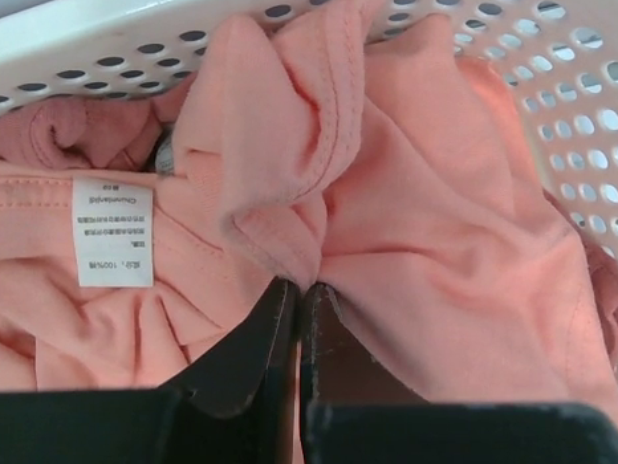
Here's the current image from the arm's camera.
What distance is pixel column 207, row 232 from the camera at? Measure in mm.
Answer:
~164 millimetres
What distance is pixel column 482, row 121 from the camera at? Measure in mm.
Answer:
~146 millimetres
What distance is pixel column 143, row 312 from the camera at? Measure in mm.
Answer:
~175 millimetres
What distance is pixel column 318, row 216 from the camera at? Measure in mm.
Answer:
~136 millimetres
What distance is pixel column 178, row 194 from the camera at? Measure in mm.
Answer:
~164 millimetres
